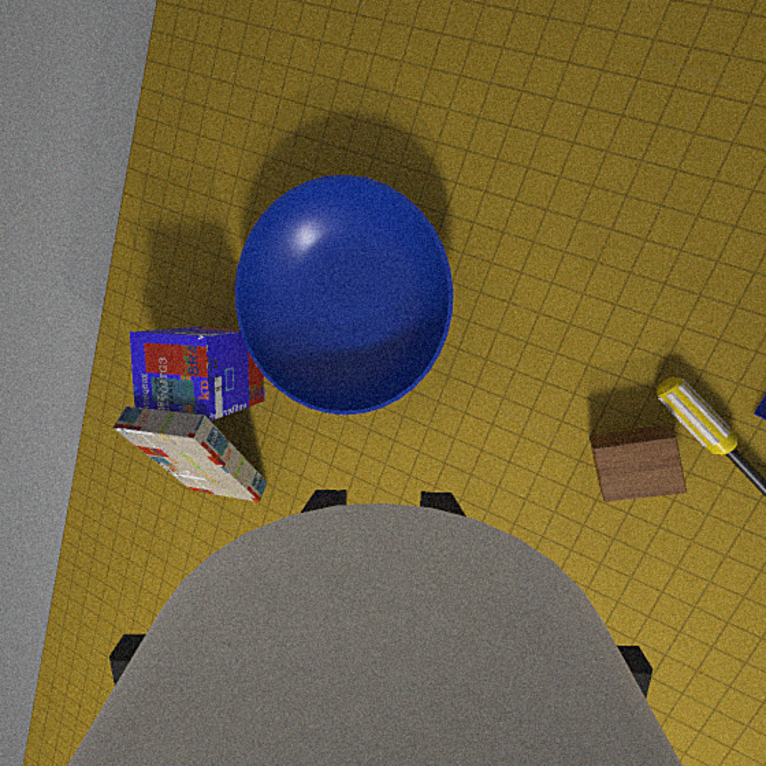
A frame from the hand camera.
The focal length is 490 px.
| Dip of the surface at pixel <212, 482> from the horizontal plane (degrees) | 45 |
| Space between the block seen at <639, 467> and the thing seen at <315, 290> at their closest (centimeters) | 11.9 |
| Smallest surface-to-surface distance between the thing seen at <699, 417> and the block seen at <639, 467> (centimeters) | 0.8 |
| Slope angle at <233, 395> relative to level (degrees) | 90 |
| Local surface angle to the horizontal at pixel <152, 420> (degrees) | 45 |
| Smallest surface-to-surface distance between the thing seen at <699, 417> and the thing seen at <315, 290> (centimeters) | 14.4 |
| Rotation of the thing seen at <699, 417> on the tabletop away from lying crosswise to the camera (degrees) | 46 |
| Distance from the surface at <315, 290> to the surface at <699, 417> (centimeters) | 28.8 |
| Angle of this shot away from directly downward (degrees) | 20 |
